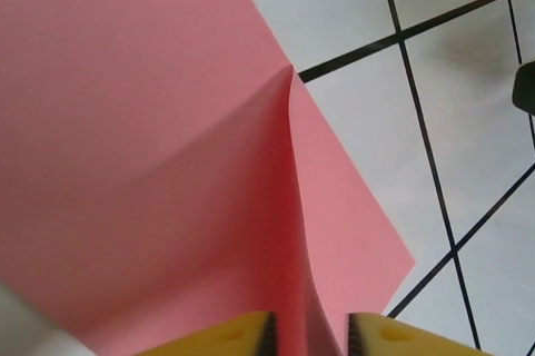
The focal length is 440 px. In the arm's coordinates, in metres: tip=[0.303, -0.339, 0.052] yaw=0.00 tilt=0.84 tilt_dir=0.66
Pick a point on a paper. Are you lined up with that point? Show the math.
Paper: pixel (156, 185)
Where the gripper would land if lowered vertically: (215, 293)
Offset right in the image: about -0.017 m
Offset up in the image: about 0.031 m
Image right, in the arm's axes = (cos(yaw), sin(yaw)) = (cos(0.00), sin(0.00)) = (1.000, 0.000)
Image up, in the arm's axes = (-sin(yaw), cos(yaw)) = (0.000, 1.000)
Move = offset right * image right + offset up * image up = -0.017 * (1.000, 0.000) + 0.031 * (0.000, 1.000) = (-0.017, 0.031) m
Target = tip + move = (0.303, -0.339) + (-0.017, 0.031) = (0.286, -0.308) m
Length of the move = sqrt((-0.017)^2 + 0.031^2) = 0.035 m
Lined up (within 0.02 m)? 0.035 >= 0.02, so no
